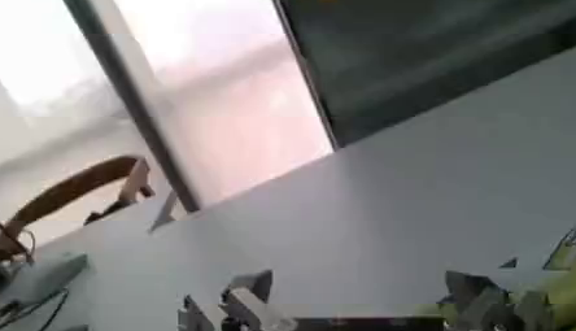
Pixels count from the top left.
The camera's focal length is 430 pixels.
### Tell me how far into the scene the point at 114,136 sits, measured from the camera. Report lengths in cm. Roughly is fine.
186 cm

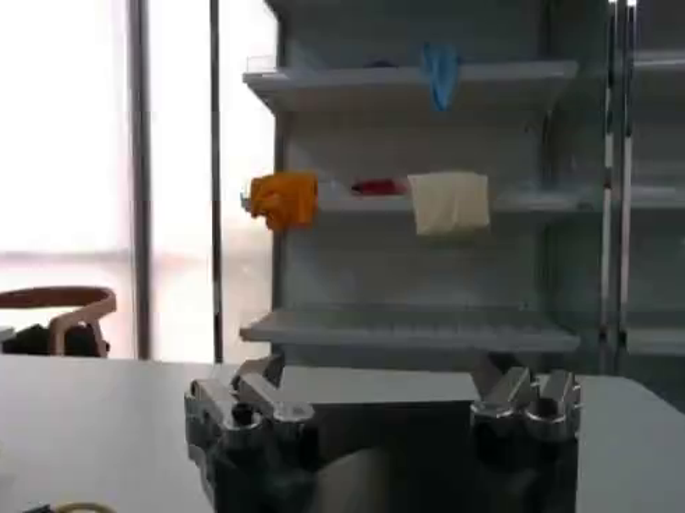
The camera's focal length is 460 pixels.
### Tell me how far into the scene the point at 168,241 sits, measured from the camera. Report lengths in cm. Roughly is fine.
199 cm

